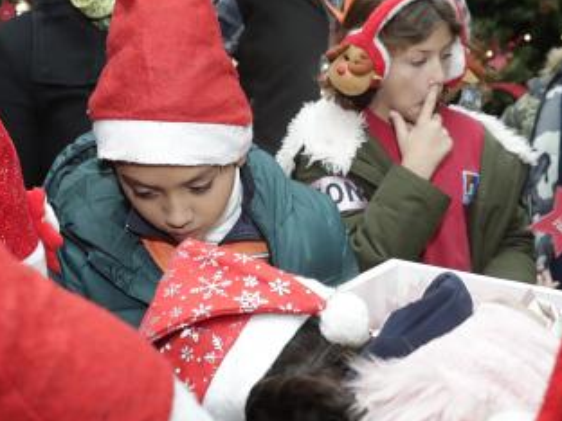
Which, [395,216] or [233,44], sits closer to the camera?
[395,216]

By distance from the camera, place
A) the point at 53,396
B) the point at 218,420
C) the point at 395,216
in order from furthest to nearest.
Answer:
the point at 395,216 → the point at 218,420 → the point at 53,396

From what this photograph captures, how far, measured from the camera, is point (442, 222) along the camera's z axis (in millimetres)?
2255

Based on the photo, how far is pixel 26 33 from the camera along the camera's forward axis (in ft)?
7.82

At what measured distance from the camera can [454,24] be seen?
7.54ft

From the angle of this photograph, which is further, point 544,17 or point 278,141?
point 544,17

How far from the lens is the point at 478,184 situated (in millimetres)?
2315

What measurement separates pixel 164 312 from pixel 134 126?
0.54 meters

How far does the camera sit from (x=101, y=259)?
1840 millimetres

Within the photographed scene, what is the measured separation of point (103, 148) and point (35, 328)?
1.00 metres

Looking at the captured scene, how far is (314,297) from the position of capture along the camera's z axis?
1269 millimetres

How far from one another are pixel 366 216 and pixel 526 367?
3.71 feet

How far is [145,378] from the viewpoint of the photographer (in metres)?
0.89

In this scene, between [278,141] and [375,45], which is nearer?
[375,45]

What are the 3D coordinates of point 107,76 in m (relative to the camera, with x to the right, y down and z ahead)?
(-0.31, -0.24, 1.77)

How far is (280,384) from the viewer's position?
1.13 metres

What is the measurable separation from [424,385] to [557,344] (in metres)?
0.19

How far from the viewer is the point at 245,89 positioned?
2.86 m

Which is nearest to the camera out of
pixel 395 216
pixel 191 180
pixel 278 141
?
pixel 191 180

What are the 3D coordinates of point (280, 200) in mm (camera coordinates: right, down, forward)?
(-3, -19, 1917)

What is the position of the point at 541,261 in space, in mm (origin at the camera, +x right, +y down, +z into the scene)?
(670, 132, 2624)

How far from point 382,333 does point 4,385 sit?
0.50 meters

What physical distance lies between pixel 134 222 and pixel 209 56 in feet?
1.10
